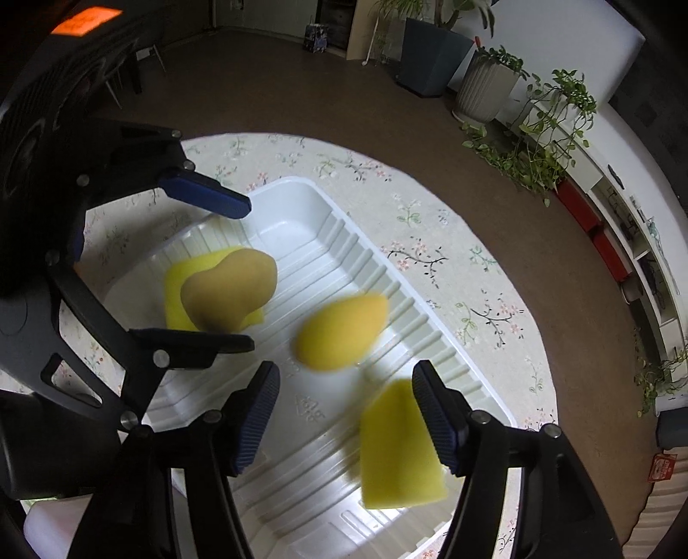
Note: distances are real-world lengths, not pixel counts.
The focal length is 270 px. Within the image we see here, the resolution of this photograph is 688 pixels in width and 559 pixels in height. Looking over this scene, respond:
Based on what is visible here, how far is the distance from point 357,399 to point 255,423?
98mm

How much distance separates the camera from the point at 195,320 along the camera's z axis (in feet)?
0.396

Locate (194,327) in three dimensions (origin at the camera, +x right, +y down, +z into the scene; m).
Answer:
(-0.091, 0.017, 0.141)

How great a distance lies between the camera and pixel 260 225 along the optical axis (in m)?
0.199

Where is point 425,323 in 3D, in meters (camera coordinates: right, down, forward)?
(0.053, 0.016, 0.168)

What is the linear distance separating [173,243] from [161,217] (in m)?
0.072

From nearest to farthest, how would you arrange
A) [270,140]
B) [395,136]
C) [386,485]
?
[386,485]
[270,140]
[395,136]

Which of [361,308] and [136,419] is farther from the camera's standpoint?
[361,308]

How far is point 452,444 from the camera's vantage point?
68mm

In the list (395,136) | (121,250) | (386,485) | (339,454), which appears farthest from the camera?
(395,136)

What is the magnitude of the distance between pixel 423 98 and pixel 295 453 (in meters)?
1.850

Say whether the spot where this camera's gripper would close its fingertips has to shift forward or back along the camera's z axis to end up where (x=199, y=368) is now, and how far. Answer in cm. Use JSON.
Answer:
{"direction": "back", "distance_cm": 3.2}

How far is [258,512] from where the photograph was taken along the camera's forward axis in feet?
0.413

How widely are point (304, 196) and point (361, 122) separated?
1.143 metres

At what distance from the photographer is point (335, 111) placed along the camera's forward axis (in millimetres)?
1065

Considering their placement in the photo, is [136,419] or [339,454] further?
[339,454]

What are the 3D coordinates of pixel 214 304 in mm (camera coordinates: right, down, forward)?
(-65, 3, 120)

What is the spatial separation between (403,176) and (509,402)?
0.239 metres

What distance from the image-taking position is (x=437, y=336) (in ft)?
0.543

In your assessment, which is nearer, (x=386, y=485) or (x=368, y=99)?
(x=386, y=485)

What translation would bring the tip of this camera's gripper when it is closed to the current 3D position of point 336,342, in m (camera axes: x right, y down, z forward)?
(-0.006, -0.011, 0.026)

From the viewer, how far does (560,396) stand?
0.681m

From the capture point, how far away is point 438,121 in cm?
116.1

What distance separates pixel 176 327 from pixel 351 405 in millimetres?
124

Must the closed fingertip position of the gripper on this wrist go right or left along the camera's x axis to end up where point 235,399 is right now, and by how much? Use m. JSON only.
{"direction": "left", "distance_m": 0.040}

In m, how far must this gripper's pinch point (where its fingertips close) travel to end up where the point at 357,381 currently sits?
0.047

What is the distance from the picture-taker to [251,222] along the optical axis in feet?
0.629
